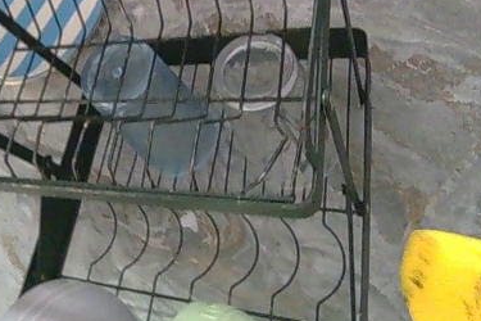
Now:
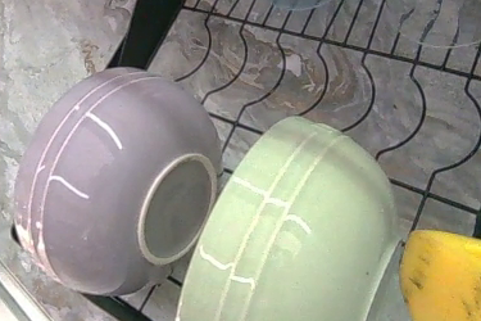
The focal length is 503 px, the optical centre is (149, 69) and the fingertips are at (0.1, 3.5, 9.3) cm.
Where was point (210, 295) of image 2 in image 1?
out of view
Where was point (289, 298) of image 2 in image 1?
out of view
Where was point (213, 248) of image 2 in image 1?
out of view
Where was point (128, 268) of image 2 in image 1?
out of view
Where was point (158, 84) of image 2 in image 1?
[77, 295]
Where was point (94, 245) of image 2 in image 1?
out of view
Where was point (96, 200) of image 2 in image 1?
out of view
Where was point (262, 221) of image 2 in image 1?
out of view
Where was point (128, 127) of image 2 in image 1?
out of view
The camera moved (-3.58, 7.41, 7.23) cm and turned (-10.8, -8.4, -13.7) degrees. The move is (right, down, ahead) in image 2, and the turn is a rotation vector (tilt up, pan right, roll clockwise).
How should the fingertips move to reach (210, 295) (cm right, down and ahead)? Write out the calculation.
Same point in image 1: out of view, so can't triangulate
Depth by eye ≈ 21.7 cm
Right of the camera = (x - centre x) · depth / focal length = (210 - 149) · 21.7 / 503 = 2.6 cm
Down from the camera = (y - centre y) · depth / focal length = (295 - 69) · 21.7 / 503 = 9.7 cm
From the fingertips = (right, down, depth) - fingertips = (2.6, 9.7, 21.7) - (0.1, 3.5, 9.3) = (2.5, 6.2, 12.4) cm
Between the fingers? no
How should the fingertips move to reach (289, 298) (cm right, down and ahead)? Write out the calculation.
Same point in image 1: out of view, so can't triangulate
Depth by eye ≈ 20.9 cm
Right of the camera = (x - centre x) · depth / focal length = (289 - 149) · 20.9 / 503 = 5.8 cm
Down from the camera = (y - centre y) · depth / focal length = (298 - 69) · 20.9 / 503 = 9.5 cm
From the fingertips = (right, down, depth) - fingertips = (5.8, 9.5, 20.9) - (0.1, 3.5, 9.3) = (5.7, 6.0, 11.6) cm
Between the fingers? no
